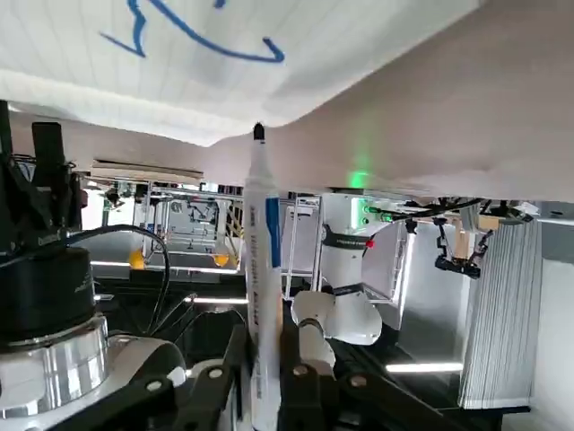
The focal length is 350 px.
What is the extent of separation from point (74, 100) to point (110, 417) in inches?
6.50

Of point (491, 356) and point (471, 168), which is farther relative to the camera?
point (491, 356)

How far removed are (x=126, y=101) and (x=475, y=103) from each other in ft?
0.561

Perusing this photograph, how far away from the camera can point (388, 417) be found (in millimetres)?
86

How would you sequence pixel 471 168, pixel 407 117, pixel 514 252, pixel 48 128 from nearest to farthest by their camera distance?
pixel 407 117
pixel 48 128
pixel 471 168
pixel 514 252

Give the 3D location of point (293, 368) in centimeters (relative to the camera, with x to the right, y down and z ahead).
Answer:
(0.2, 4.8, 11.0)

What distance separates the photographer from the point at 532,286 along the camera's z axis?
2.882 m

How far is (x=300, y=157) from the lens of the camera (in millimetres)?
398

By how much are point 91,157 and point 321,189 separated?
534 millimetres

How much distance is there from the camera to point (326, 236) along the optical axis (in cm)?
88.6

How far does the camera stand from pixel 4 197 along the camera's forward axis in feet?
0.695

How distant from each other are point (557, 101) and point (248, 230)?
5.57 inches

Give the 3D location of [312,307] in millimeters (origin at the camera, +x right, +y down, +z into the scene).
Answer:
(62, 231, 886)

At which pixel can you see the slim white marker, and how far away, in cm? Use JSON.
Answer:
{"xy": [261, 295], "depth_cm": 13.4}

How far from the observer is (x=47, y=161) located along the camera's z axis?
300mm

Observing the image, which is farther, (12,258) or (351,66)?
(12,258)

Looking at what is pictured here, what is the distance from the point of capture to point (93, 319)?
0.286m

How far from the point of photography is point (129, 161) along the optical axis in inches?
26.26
